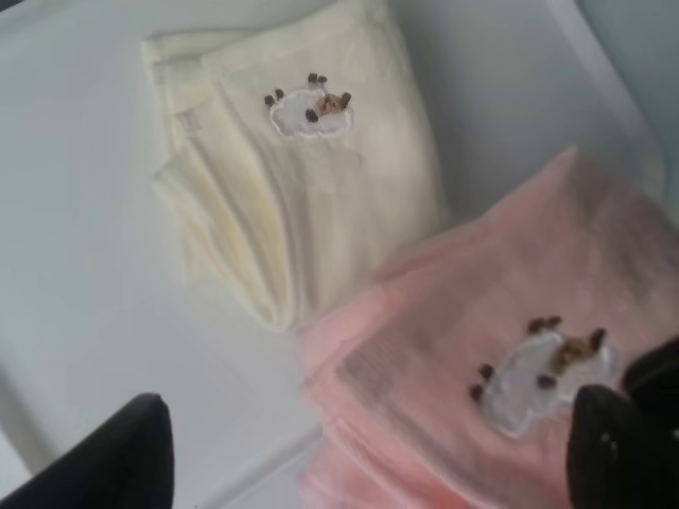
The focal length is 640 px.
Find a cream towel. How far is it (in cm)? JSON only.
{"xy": [297, 179], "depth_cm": 31.7}
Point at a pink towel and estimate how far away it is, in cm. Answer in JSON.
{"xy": [498, 349], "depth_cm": 27.3}
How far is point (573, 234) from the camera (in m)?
0.286
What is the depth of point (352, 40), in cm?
32.6
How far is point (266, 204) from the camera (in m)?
0.320
